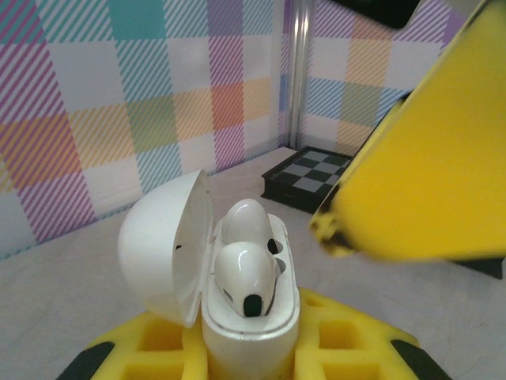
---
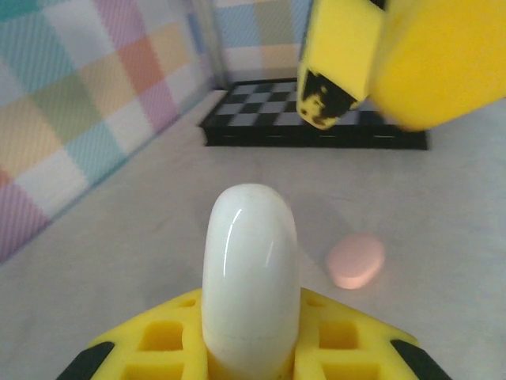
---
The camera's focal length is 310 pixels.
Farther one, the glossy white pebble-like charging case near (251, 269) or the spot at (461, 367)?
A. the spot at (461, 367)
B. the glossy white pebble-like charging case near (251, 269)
A
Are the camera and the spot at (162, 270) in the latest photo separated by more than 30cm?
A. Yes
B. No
A
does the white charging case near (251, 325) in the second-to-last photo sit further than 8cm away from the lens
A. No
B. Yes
A
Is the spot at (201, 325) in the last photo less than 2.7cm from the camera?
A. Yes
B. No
B
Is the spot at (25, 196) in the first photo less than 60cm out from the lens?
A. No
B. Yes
B
